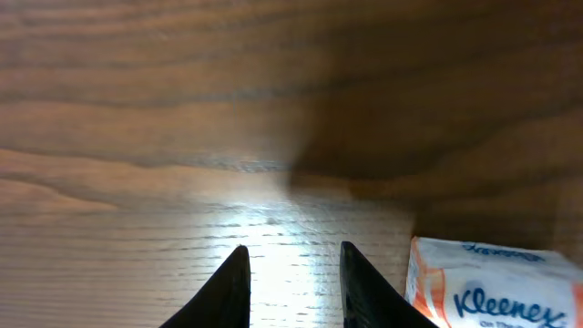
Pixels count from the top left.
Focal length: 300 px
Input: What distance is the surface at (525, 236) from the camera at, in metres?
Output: It's 0.111 metres away.
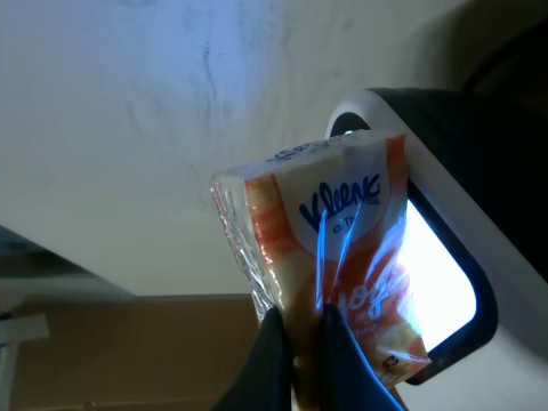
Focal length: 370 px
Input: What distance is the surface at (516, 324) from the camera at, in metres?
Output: It's 0.084 metres away.
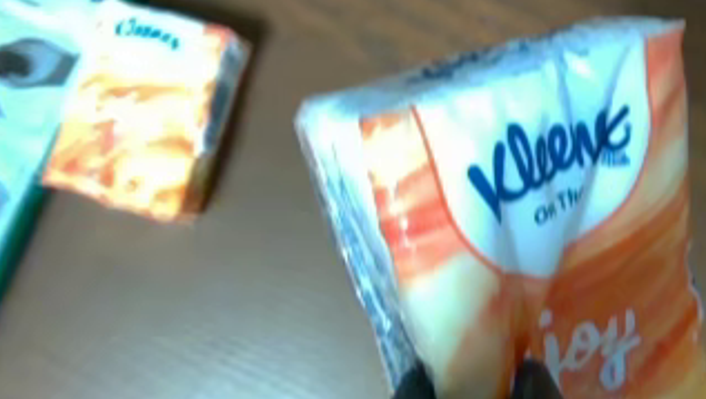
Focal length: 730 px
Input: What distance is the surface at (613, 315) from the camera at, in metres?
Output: It's 0.097 metres away.
